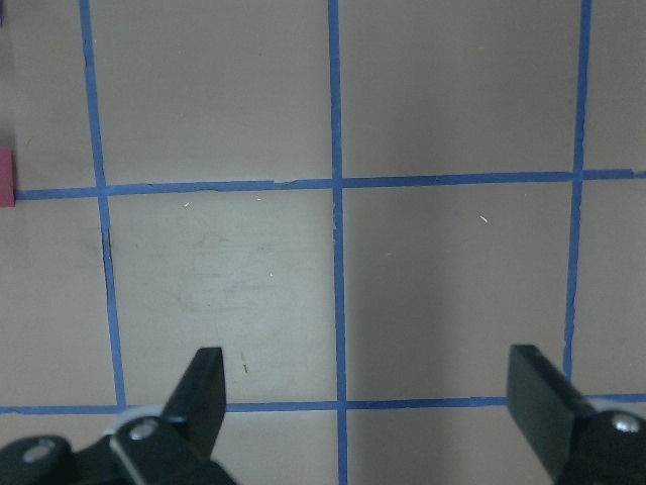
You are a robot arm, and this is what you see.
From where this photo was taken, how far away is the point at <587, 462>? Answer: 8.9cm
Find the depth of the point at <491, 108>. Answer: 46.9cm
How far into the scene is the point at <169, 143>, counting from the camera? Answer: 47.5cm
